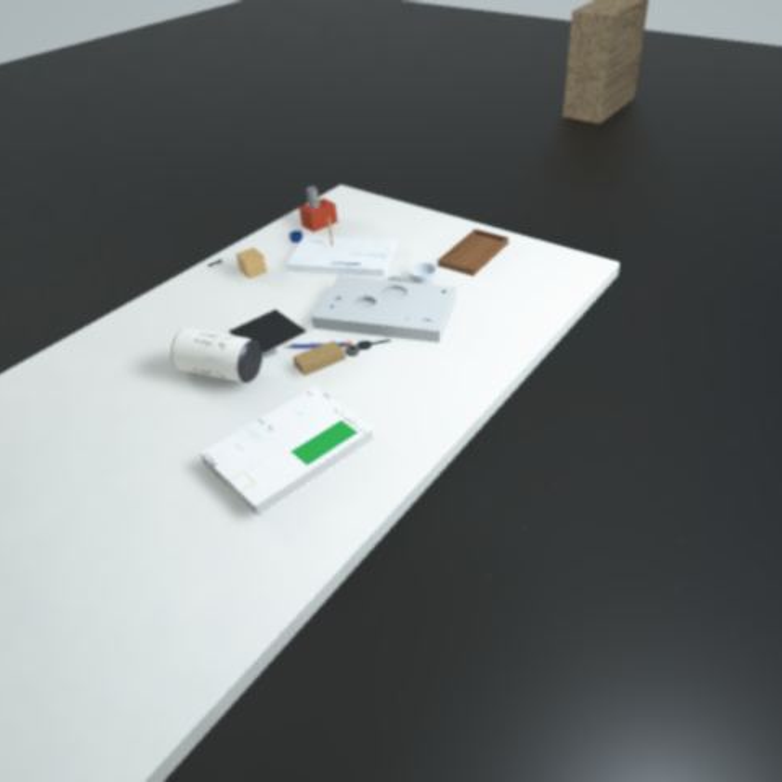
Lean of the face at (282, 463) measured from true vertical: 90°
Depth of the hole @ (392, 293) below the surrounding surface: 0.8 centimetres
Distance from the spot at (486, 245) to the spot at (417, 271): 16.7 centimetres
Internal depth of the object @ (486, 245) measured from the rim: 1.0 centimetres
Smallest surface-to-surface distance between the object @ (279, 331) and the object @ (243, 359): 2.7 centimetres
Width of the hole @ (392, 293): 5.1 centimetres
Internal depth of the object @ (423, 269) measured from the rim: 2.1 centimetres
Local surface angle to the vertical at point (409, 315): 90°
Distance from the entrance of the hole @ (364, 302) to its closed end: 1.1 centimetres
